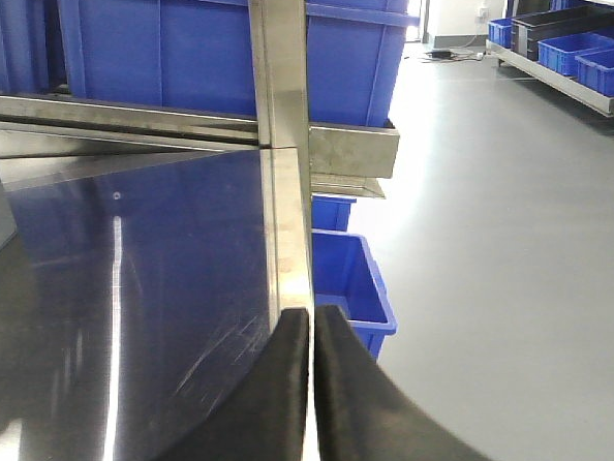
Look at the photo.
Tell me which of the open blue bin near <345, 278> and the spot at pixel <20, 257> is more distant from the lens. open blue bin near <345, 278>
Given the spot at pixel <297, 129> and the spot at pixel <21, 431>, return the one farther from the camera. spot at pixel <297, 129>
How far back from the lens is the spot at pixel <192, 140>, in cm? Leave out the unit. 65.4
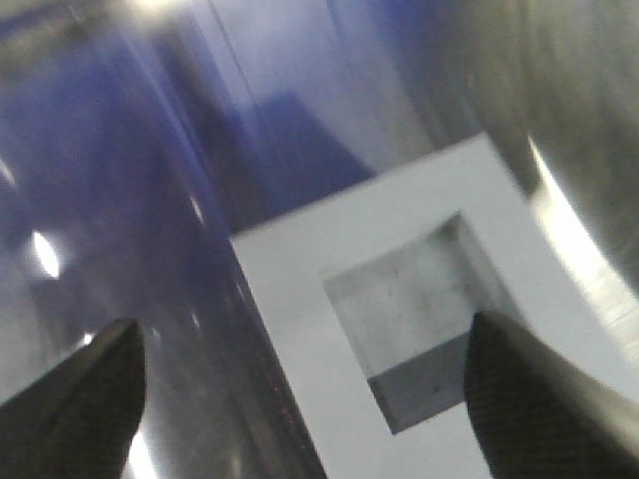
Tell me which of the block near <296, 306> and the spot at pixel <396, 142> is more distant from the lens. spot at pixel <396, 142>
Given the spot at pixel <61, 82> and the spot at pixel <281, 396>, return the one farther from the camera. spot at pixel <61, 82>
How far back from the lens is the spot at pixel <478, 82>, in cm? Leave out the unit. 27.0
